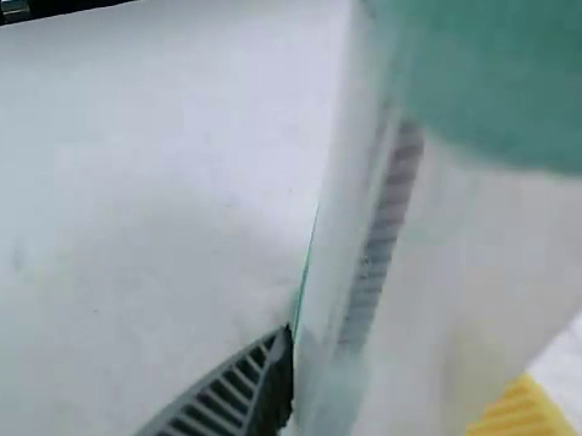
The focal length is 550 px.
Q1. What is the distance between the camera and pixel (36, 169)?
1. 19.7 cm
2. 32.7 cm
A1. 2

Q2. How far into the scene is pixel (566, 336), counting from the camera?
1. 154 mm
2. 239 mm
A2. 2

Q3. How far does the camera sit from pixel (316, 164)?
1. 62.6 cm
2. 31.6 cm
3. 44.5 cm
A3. 2

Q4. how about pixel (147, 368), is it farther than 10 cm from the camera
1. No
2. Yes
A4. 2

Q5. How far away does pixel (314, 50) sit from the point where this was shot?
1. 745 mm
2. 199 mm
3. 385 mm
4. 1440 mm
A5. 3

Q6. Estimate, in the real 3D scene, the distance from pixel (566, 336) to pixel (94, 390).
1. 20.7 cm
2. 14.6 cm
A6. 1

